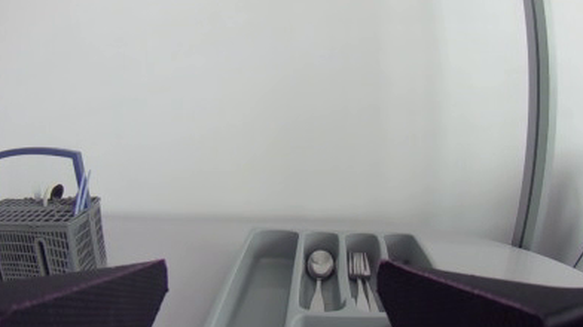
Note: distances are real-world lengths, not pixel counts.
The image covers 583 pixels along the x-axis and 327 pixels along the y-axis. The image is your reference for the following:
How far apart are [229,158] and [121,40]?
41.5 cm

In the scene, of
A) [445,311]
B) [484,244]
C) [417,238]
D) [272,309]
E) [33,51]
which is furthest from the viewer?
[33,51]

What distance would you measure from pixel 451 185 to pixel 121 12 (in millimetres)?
968

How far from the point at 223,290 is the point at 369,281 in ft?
0.749

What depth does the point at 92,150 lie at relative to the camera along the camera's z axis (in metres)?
0.775

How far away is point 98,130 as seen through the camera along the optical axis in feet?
2.520

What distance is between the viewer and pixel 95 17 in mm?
722

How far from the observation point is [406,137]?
805mm

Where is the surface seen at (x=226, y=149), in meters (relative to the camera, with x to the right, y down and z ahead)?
(-0.152, -0.034, 0.791)

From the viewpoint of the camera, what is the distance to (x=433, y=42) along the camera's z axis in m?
0.771

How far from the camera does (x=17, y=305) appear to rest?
0.124ft

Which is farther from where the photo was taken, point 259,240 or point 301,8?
point 301,8

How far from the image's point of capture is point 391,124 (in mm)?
798

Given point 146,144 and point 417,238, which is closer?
point 417,238

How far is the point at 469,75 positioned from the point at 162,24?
31.02 inches

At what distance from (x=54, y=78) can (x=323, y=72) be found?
71.9cm

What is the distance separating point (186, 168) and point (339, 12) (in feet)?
1.737

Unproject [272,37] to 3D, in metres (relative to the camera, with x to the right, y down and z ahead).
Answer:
(-0.041, -0.296, 0.756)

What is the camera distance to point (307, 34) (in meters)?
0.758

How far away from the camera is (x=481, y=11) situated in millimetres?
761

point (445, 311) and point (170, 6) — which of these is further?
point (170, 6)

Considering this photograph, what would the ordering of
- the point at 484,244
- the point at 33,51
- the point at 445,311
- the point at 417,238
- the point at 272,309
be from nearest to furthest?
1. the point at 445,311
2. the point at 272,309
3. the point at 417,238
4. the point at 484,244
5. the point at 33,51

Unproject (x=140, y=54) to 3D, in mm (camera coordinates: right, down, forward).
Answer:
(-368, -275, 746)
